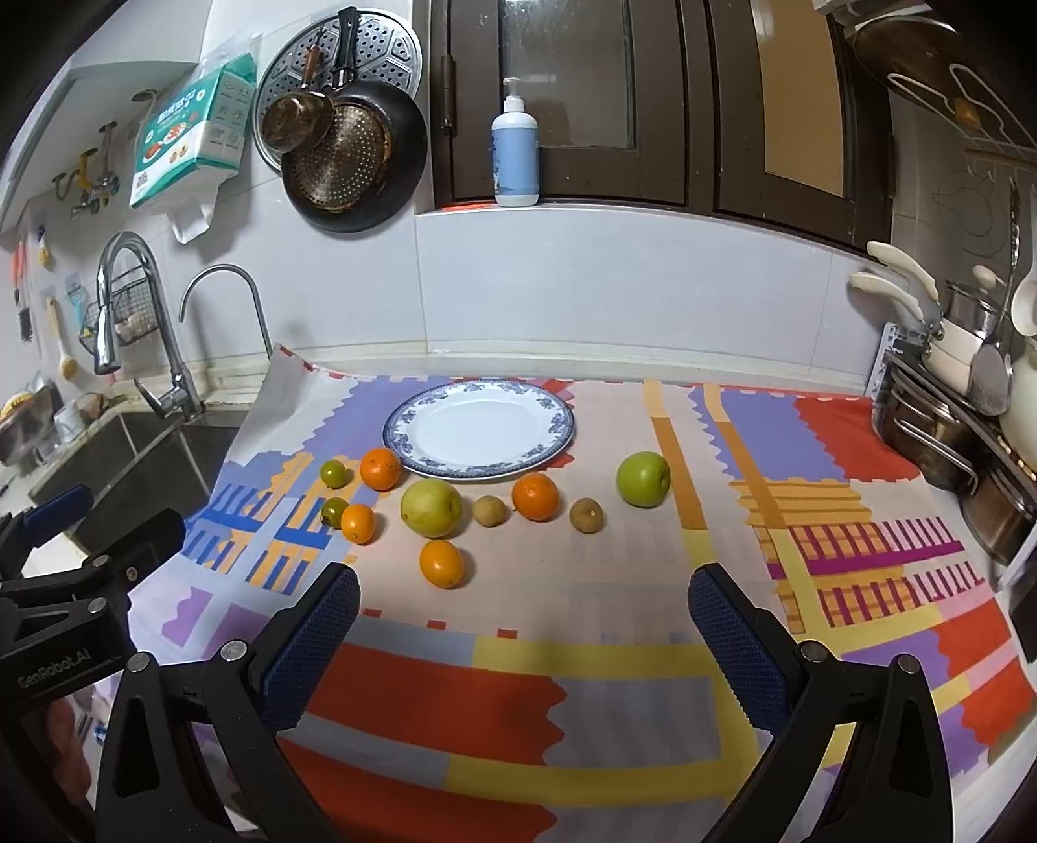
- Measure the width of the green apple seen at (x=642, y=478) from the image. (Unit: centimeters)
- about 4.8 cm
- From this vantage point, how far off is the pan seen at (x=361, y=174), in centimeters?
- about 38.7 cm
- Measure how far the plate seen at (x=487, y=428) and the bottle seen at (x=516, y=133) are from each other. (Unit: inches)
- about 14.9 in
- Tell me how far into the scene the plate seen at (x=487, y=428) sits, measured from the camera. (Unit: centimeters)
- about 46.4 cm
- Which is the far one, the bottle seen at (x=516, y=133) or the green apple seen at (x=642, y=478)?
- the bottle
